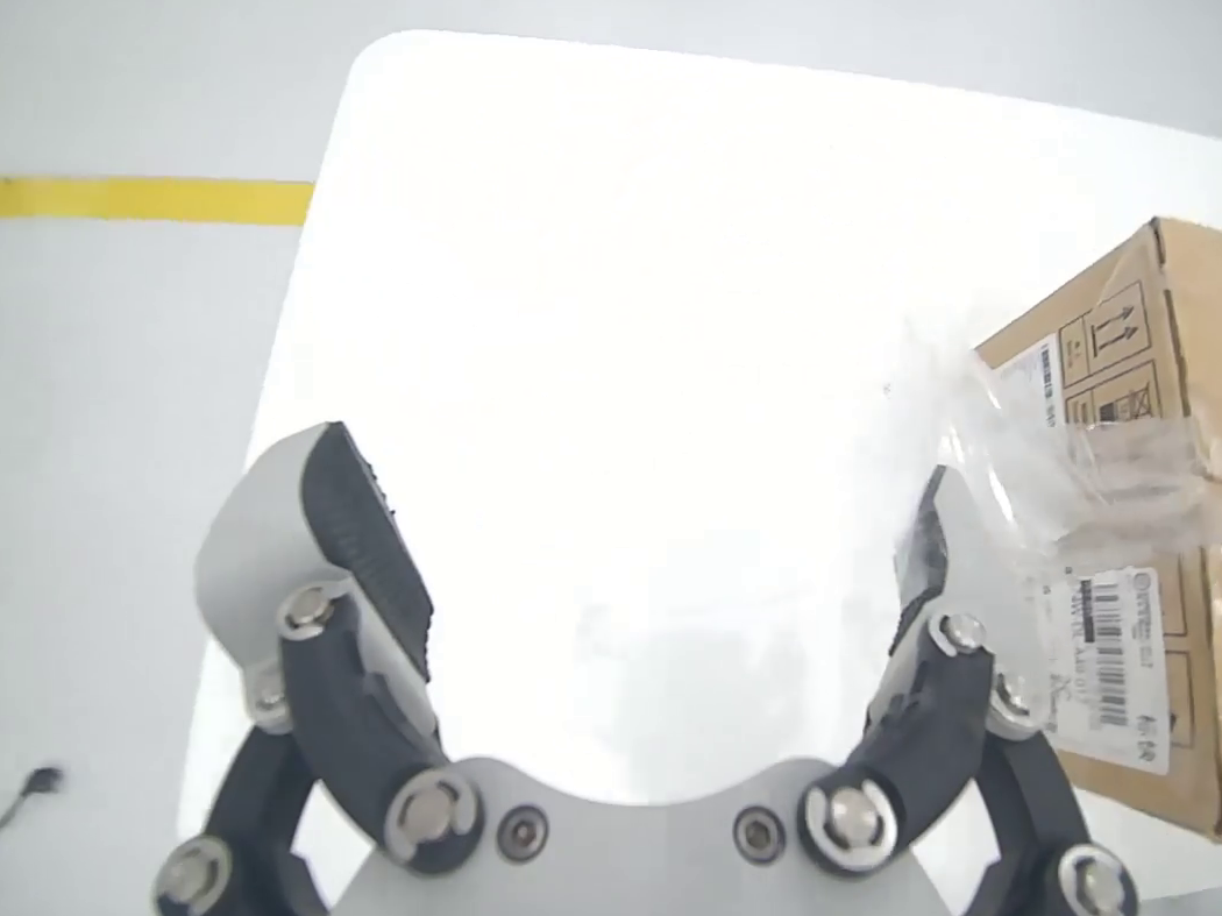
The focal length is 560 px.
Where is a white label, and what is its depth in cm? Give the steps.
Pixel: (1099, 626)
Endpoints: (1096, 574), (1110, 762)
Apparent size = √((1110 - 1096)² + (762 - 574)²) = 189 px
Real size ≈ 7.8 cm
Distance from the camera = focal length × real size / apparent size = 560 × 7.8 / 189 = 23.1 cm
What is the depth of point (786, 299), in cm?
36.2
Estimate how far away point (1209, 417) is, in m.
0.201
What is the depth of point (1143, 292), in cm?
22.7
